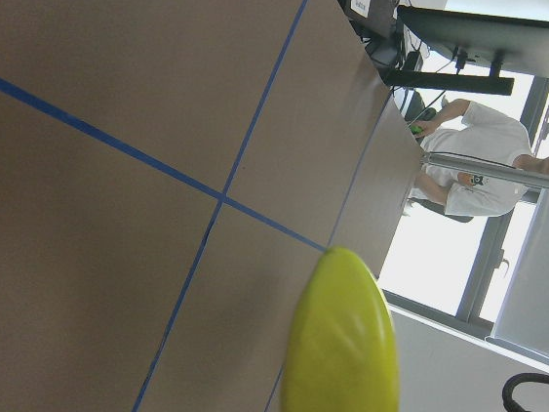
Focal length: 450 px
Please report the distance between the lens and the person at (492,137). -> approximately 207.6 cm
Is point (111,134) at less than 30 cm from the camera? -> nope
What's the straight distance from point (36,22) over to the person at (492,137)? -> approximately 206.9 cm
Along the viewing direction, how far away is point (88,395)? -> approximately 57.2 cm
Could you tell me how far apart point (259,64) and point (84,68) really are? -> approximately 28.2 cm
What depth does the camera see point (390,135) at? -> approximately 113.0 cm
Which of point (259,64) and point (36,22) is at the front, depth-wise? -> point (36,22)
